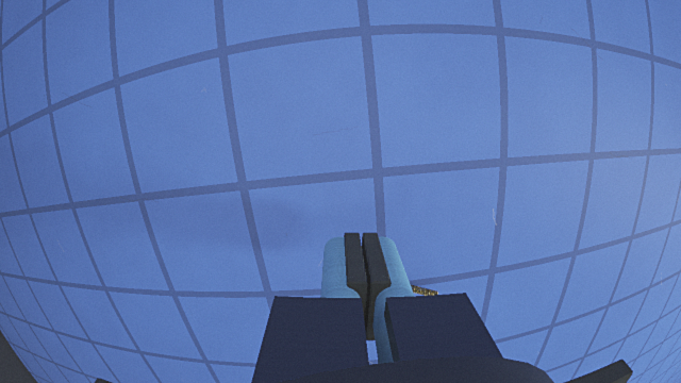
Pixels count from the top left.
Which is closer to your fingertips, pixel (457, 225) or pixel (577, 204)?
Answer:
pixel (457, 225)
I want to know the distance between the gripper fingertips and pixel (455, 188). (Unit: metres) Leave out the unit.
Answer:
0.055
